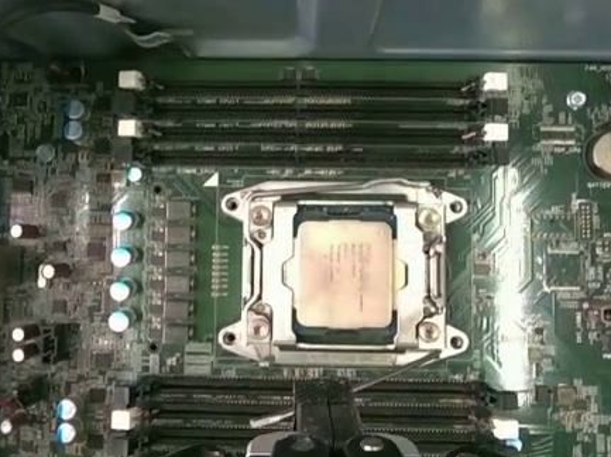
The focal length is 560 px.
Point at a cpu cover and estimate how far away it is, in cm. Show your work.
Location: (425, 267)
Endpoints: (244, 271), (445, 273)
Span in the image = sqrt((445 - 244)**2 + (273 - 271)**2) = 201 px
Actual span ~ 8.2 cm
Distance from the camera = focal length * actual span / span in the image = 560 * 8.2 / 201 = 22.8 cm
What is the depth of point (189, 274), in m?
0.231
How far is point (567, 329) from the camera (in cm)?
23.1
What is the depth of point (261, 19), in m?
0.205
